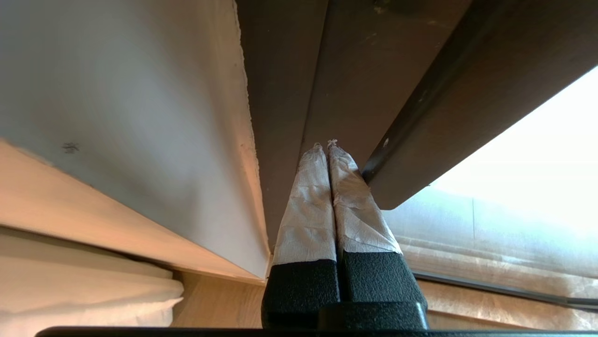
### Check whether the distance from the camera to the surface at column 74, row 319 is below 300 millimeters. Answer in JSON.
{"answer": false}

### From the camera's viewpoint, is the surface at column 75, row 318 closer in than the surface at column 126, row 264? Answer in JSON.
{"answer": true}

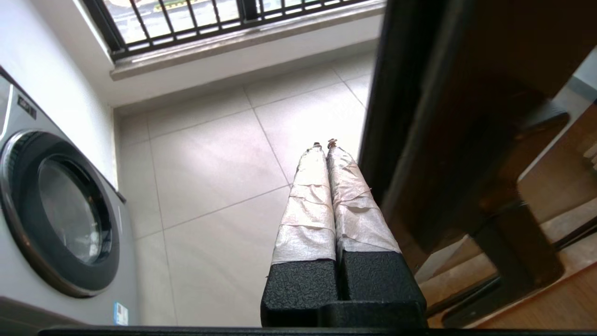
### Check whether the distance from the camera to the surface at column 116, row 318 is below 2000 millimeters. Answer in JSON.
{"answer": true}

